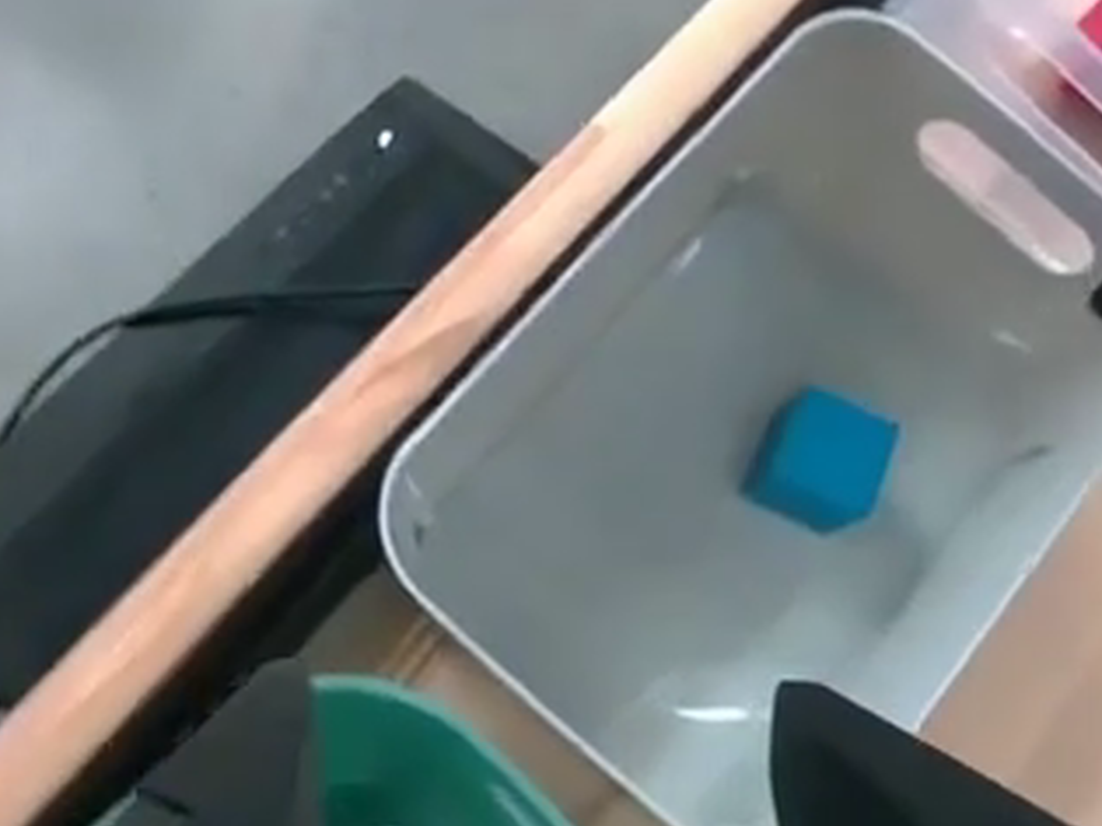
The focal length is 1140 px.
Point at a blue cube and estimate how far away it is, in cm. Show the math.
Location: (827, 446)
Edges: (798, 519), (851, 401)
Span in pixels = sqrt((851 - 798)**2 + (519 - 401)**2) = 129 px
Actual span ~ 3.7 cm
Depth = focal length * actual span / span in pixels = 1140 * 3.7 / 129 = 32.7 cm
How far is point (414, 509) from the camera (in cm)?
28.9
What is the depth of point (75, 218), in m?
1.256
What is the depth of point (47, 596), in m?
0.668
